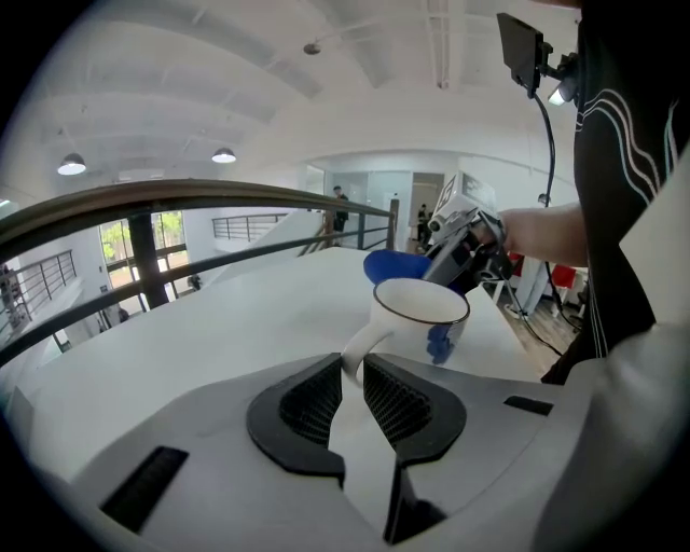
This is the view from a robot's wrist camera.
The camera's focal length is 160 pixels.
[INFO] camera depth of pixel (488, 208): 16.5 centimeters.
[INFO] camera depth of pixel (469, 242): 17.9 centimeters.
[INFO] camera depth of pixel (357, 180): 452.8 centimeters.
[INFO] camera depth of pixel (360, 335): 10.7 centimeters.
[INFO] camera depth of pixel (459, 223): 18.6 centimeters.
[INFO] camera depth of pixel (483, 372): 15.1 centimeters.
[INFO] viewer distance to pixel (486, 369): 15.5 centimeters.
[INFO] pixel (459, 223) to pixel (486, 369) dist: 19.4 centimeters.
